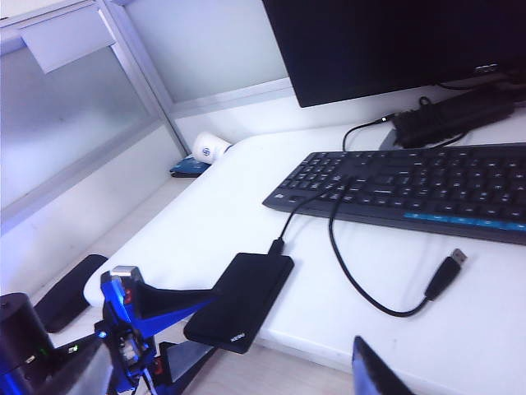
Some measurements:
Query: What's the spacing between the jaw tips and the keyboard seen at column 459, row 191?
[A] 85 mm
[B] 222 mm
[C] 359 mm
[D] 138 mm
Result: C
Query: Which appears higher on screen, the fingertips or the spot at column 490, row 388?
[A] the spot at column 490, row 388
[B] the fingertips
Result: B
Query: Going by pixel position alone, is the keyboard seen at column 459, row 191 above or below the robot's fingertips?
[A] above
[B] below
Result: A
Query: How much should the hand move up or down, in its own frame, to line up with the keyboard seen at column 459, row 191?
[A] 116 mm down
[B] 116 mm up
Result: A
